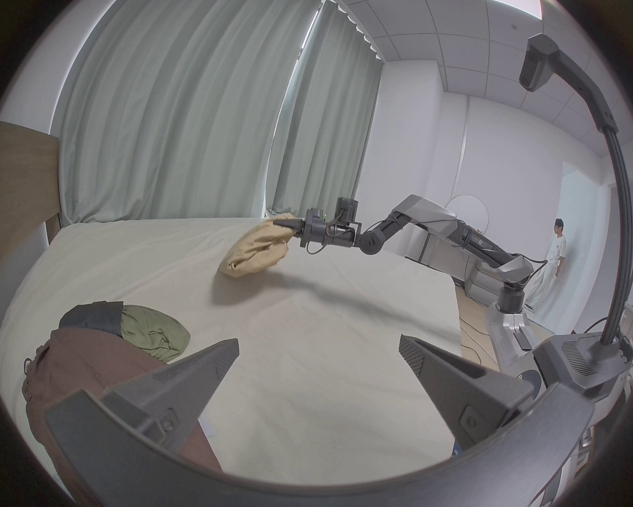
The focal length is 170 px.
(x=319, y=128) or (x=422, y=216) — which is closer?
(x=422, y=216)

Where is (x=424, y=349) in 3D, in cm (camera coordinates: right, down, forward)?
(5.6, 4.9, 7.2)

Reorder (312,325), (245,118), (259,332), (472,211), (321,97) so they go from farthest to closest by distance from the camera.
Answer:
1. (472,211)
2. (321,97)
3. (245,118)
4. (312,325)
5. (259,332)

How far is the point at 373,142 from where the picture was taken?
2000mm

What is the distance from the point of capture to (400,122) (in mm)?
1760

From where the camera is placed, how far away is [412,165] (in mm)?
1834

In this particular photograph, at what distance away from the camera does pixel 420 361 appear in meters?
0.072

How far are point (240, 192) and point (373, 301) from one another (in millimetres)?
1193

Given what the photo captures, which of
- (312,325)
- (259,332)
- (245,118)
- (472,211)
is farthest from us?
(472,211)

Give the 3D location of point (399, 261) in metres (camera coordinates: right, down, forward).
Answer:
(0.539, 0.049, 1.058)

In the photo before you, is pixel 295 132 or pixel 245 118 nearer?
pixel 245 118

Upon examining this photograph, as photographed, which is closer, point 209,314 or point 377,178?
point 209,314

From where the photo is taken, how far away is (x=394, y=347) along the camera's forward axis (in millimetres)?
358

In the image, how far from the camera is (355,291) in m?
0.569

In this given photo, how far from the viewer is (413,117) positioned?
1.661 meters

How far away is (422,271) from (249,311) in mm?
1010

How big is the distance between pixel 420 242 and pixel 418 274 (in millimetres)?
1799

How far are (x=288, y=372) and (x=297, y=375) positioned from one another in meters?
0.016

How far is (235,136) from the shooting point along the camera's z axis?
3.202ft

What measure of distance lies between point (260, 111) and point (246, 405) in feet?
5.001

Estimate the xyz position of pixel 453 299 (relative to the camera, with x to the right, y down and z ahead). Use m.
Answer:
(0.670, 0.223, 0.688)

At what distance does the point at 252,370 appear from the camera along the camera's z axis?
0.243m

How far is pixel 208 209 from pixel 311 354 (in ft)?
3.907
